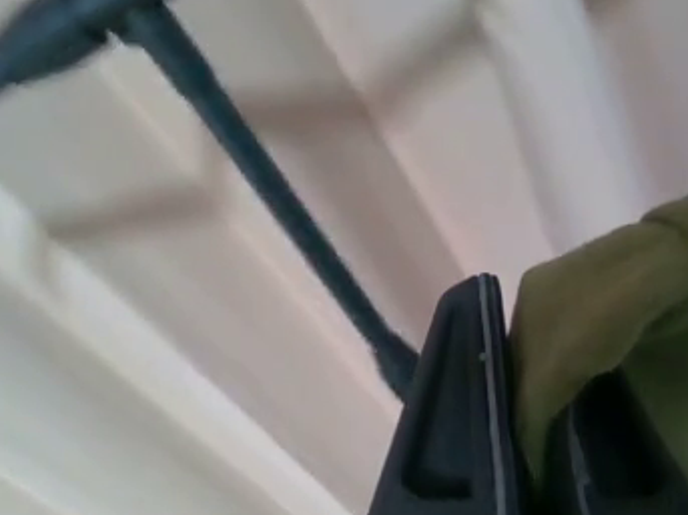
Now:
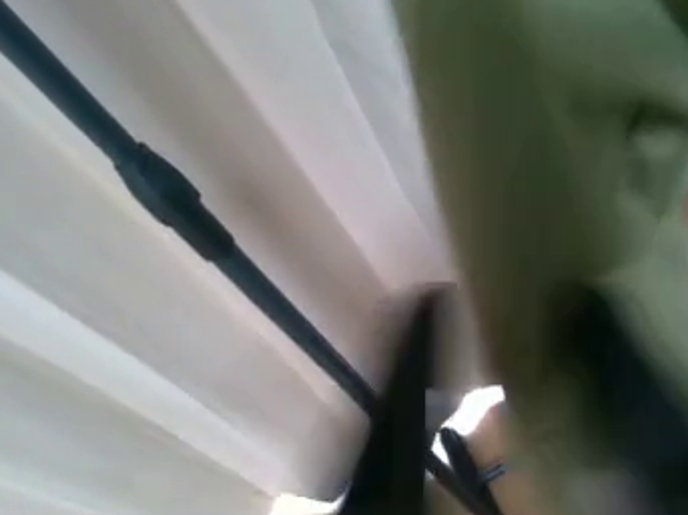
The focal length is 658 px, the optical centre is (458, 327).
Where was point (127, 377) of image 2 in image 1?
[313, 505]
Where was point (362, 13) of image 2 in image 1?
[574, 207]
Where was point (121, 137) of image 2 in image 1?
[379, 325]
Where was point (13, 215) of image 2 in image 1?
[256, 361]
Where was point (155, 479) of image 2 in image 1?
out of view
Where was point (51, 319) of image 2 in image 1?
[264, 448]
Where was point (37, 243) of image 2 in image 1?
[269, 385]
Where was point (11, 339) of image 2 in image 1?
[229, 462]
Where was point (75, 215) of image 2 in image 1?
[304, 364]
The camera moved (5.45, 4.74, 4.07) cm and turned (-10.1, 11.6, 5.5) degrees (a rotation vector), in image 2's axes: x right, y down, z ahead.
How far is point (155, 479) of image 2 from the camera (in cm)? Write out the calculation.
Match in image 1: out of view, so can't triangulate
Depth by eye ≈ 93.2 cm
